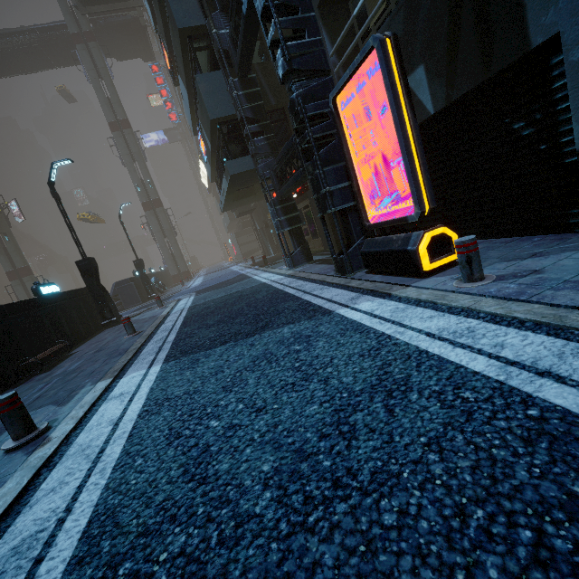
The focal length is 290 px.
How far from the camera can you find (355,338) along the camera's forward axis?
3232mm

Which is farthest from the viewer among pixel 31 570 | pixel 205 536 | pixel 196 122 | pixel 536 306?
pixel 196 122

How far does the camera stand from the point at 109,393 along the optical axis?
426 cm

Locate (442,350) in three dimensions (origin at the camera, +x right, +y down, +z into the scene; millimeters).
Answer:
(1294, 515, 2443)

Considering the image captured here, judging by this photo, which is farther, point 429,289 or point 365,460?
point 429,289

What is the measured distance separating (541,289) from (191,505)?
11.4ft

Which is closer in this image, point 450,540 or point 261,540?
point 450,540

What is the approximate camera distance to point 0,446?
11.9 feet

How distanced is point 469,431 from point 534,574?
2.18ft

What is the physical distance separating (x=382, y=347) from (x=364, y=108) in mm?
6703

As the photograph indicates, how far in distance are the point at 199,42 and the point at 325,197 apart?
368 inches

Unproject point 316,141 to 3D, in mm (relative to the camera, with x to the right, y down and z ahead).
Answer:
(584, -3239, 6340)

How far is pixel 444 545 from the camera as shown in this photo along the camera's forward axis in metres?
1.13

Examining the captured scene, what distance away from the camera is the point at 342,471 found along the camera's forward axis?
1614 mm

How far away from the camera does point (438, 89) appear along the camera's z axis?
5156 mm

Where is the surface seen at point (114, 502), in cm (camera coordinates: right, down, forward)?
(-120, 145, 198)

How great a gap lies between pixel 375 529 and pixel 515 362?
1.50 meters

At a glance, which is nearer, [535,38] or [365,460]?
[365,460]

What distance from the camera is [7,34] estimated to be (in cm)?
3012

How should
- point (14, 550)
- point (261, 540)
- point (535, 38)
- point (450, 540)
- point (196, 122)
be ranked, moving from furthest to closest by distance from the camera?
1. point (196, 122)
2. point (535, 38)
3. point (14, 550)
4. point (261, 540)
5. point (450, 540)

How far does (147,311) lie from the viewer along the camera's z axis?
13766mm

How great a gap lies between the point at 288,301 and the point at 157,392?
10.3 ft

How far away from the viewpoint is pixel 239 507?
161 centimetres
